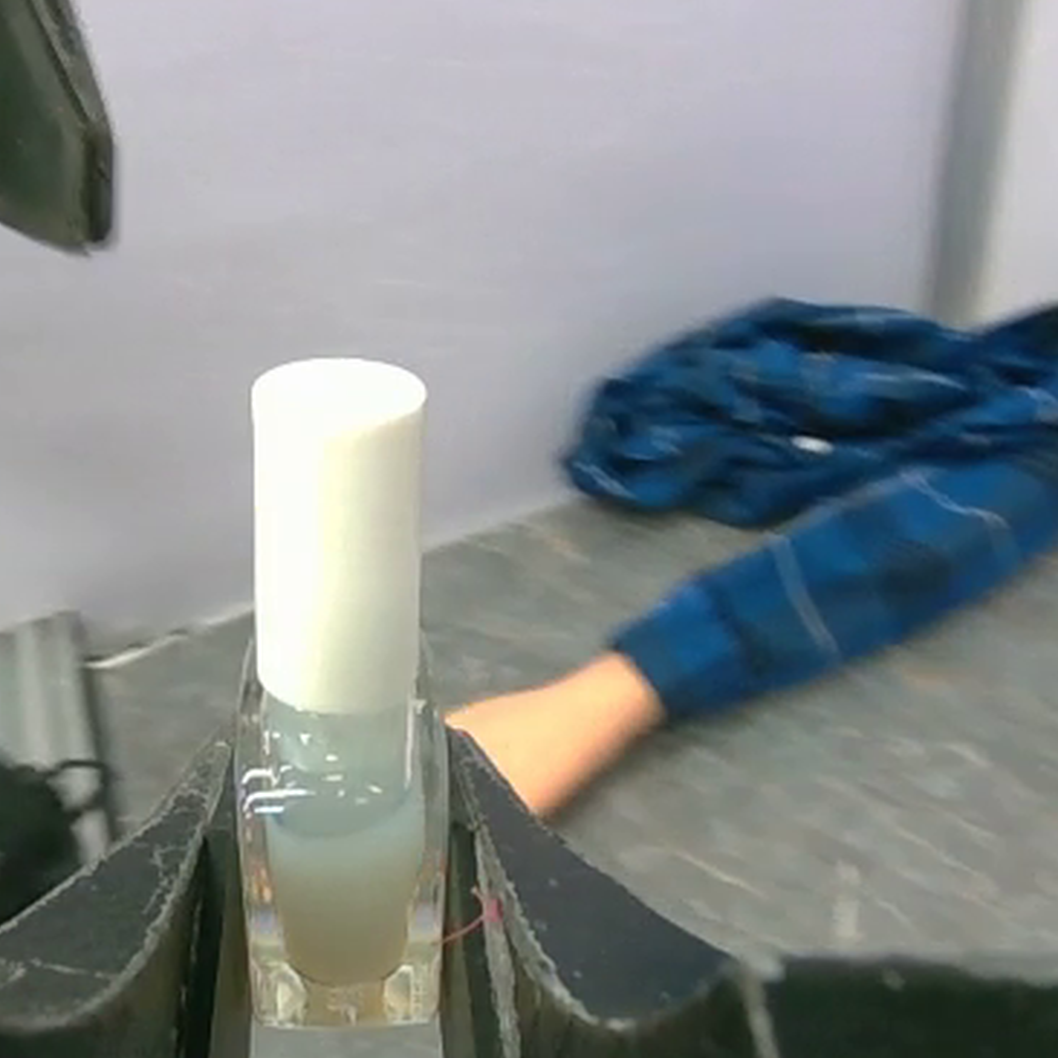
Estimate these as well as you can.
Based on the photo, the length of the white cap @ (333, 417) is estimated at 3 cm.
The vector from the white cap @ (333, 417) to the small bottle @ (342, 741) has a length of 3 cm.
